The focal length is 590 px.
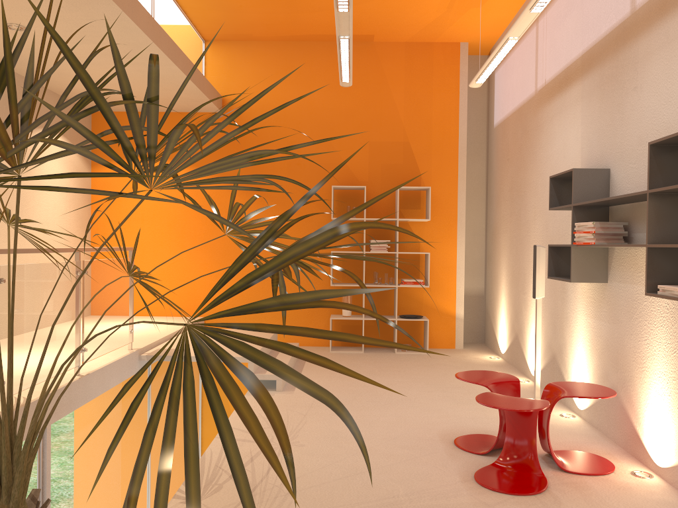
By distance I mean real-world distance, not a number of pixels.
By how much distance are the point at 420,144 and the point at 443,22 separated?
57.1 inches

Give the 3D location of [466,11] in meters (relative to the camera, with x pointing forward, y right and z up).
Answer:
(6.38, 1.39, 2.64)

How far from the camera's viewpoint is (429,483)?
3208 millimetres

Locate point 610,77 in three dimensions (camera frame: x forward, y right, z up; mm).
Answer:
(4049, 1874, 1217)

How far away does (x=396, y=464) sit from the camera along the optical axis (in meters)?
3.48

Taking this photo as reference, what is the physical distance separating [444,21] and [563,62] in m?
2.10

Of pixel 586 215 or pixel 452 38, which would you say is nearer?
pixel 586 215

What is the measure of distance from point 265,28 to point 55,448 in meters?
5.14

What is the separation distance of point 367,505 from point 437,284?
15.4 ft

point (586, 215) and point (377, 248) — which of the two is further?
point (377, 248)

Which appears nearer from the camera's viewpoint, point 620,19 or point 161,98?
point 620,19

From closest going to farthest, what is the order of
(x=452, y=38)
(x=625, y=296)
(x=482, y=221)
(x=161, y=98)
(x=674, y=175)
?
(x=674, y=175), (x=625, y=296), (x=161, y=98), (x=452, y=38), (x=482, y=221)

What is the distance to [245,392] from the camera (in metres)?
7.47

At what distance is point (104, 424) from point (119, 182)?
12.4 ft

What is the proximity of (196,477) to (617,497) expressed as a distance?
2794mm

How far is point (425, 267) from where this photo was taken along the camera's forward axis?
7.29 metres

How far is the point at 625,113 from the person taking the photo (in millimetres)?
3824

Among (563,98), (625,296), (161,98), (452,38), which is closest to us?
(625,296)

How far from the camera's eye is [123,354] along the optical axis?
4942mm

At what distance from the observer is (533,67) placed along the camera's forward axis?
580cm

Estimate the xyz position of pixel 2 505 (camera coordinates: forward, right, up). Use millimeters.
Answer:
(2116, -1213, -906)

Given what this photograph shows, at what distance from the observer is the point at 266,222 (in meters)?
3.19

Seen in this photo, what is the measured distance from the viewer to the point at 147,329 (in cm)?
634
